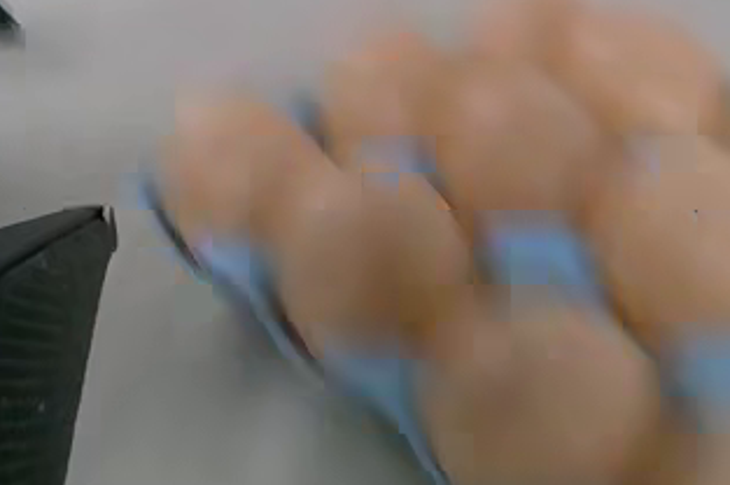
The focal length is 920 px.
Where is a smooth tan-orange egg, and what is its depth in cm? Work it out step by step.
Location: (542, 399)
Edges: (423, 418), (657, 396)
Apparent size = sqrt((657 - 423)**2 + (418 - 396)**2) = 235 px
Physical size ~ 4.0 cm
Distance = focal length * physical size / apparent size = 920 * 4.0 / 235 = 15.7 cm
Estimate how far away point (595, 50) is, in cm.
24.6
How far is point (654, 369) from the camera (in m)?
0.16
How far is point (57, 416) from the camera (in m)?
0.09
